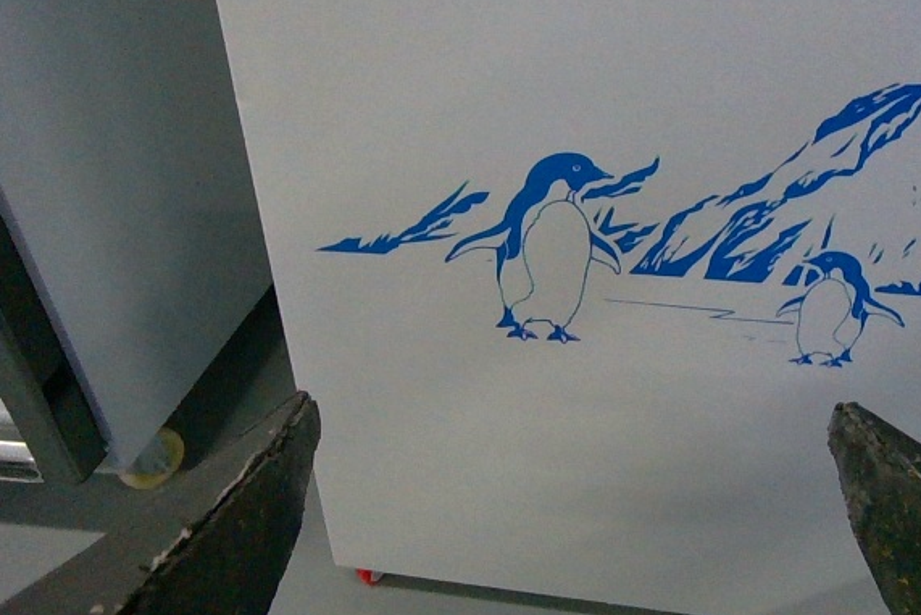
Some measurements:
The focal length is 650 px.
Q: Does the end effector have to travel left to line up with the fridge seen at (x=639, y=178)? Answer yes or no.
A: no
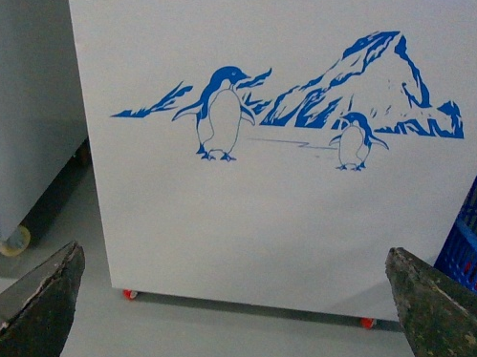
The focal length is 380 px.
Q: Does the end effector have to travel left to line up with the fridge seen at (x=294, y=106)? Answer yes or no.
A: no
